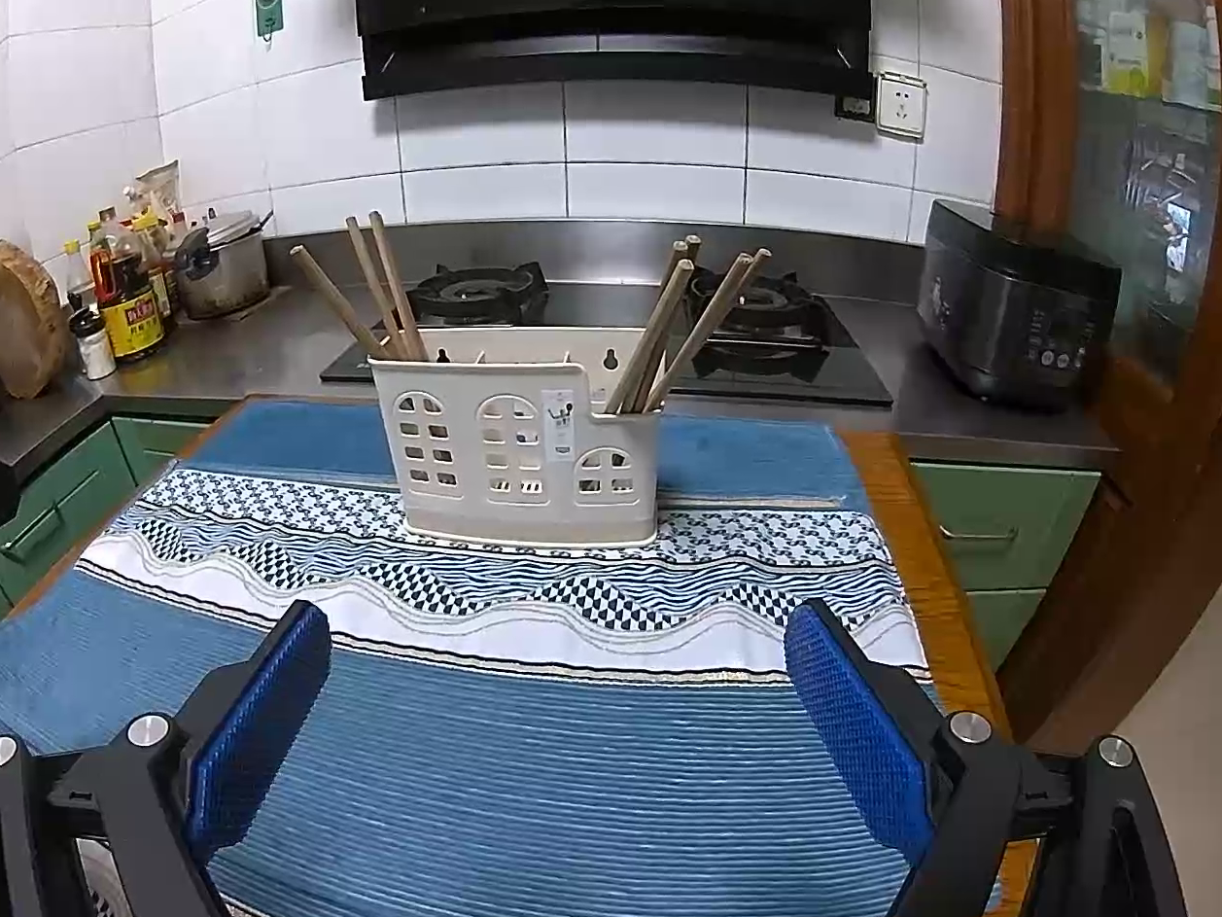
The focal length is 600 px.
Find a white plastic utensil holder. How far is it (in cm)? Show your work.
Position in the image: (522, 452)
Edges: (388, 436), (657, 436)
Span in the image = 657 − 388 = 269 px
Real span ≈ 18.5 cm
Distance = focal length × real span / span in the image = 600 × 18.5 / 269 = 41.3 cm
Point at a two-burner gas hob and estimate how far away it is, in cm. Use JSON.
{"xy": [570, 307], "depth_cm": 97.2}
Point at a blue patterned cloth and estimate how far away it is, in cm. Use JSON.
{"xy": [556, 734], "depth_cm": 29.5}
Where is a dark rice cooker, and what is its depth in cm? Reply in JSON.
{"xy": [1018, 306], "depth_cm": 55.5}
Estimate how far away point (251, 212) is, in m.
1.072
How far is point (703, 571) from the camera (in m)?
0.396
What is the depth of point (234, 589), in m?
0.395
